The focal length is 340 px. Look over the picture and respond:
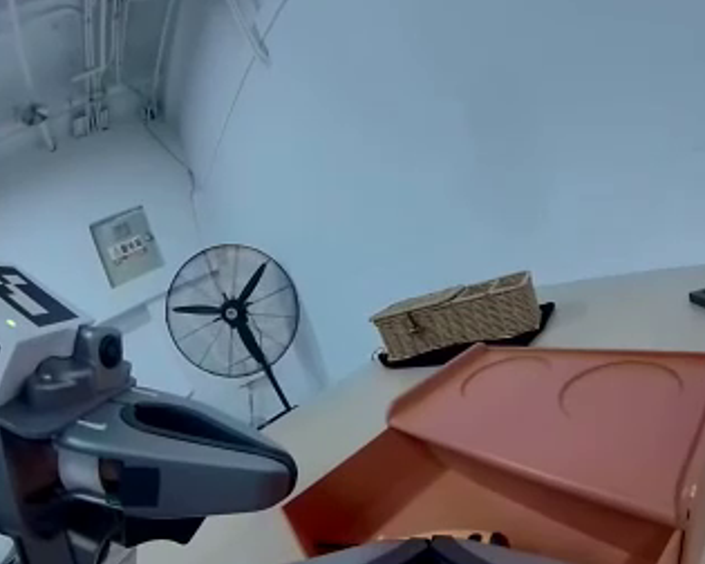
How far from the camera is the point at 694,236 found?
1.581 feet

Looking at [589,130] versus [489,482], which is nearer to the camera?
[489,482]

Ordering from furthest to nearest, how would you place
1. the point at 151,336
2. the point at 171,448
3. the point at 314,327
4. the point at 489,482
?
the point at 151,336, the point at 314,327, the point at 489,482, the point at 171,448

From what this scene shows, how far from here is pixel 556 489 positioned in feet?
0.412

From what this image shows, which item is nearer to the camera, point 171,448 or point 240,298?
point 171,448

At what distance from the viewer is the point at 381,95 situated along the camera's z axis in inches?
42.49

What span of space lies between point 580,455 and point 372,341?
1.465 m

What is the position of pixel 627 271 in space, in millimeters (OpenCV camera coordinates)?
(608, -58, 618)

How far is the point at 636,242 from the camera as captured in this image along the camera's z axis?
0.590 metres

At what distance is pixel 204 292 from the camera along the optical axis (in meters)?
2.061

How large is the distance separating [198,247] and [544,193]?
2.865 m

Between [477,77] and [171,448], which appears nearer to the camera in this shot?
[171,448]

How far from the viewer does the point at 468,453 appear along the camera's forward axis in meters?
0.187

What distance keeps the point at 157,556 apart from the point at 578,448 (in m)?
0.496

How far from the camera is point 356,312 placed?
1.607 metres

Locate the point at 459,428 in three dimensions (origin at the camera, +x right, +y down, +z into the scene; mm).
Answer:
(76, 104, 218)

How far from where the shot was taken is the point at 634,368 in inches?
6.98

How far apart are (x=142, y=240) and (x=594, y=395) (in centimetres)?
328.0

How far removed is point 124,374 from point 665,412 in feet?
1.012

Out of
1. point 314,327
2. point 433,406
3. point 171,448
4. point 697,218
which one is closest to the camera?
point 171,448

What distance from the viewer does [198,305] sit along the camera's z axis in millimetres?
2031

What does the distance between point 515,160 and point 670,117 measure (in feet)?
1.201

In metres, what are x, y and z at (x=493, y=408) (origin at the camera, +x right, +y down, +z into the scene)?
(0.103, 0.091, 0.222)
